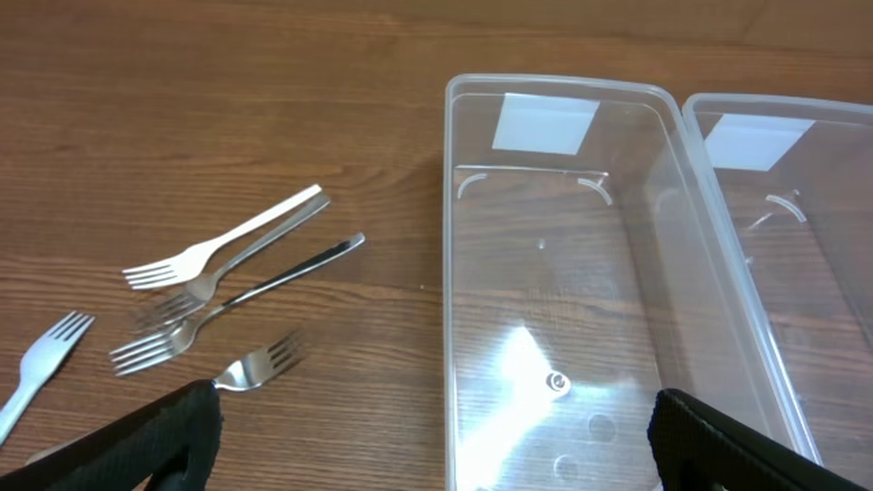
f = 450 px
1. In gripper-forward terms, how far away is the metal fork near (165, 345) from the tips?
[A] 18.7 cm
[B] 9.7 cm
A
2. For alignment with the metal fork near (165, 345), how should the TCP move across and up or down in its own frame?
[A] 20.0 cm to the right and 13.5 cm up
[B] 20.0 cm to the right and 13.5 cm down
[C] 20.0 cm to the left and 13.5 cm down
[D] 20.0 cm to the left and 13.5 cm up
C
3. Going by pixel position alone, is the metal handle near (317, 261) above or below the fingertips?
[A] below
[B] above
B
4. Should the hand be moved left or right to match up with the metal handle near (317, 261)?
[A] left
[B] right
A
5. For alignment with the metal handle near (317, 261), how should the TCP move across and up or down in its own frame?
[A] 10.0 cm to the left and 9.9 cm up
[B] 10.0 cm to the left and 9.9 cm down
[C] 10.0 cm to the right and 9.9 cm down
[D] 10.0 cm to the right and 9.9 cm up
B
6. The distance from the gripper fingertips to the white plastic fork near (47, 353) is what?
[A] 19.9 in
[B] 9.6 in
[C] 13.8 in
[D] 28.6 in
C
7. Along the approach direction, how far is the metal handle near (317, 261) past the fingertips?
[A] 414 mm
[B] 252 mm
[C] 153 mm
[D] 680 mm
B
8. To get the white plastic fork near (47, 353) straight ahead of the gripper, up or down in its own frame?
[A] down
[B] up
A
